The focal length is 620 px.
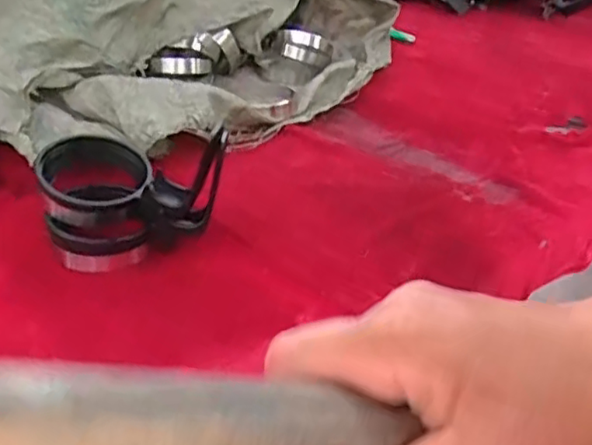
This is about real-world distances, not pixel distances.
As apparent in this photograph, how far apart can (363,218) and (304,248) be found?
0.058 meters

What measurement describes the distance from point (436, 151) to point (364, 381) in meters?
0.394

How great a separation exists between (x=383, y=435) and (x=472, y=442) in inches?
0.94

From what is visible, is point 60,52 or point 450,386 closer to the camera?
point 450,386

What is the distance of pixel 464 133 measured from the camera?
0.575m

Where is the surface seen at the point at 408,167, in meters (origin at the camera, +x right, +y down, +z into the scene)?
(0.094, -0.046, 0.519)

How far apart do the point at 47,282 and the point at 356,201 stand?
0.219 m

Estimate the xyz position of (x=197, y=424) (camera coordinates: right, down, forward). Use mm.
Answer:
(-22, 46, 142)

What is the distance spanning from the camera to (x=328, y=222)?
1.441 ft

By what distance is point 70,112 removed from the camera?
0.495 meters

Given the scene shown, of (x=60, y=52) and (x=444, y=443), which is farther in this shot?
(x=60, y=52)

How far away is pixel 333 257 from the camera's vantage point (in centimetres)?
40.4

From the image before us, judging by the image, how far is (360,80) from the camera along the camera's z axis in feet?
2.071

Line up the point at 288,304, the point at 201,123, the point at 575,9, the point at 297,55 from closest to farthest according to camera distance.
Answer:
the point at 288,304, the point at 201,123, the point at 297,55, the point at 575,9

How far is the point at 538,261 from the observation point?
0.431 m

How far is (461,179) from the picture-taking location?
506 mm

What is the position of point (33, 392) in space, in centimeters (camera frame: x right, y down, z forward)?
(-5.4, 3.5, 12.8)

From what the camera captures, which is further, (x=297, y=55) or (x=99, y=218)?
(x=297, y=55)

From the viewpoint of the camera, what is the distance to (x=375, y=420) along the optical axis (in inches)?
6.83

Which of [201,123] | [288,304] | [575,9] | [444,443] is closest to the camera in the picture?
[444,443]

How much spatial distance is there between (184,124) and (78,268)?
136mm

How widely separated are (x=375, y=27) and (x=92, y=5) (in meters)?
0.357

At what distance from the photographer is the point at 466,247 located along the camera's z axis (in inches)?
16.72
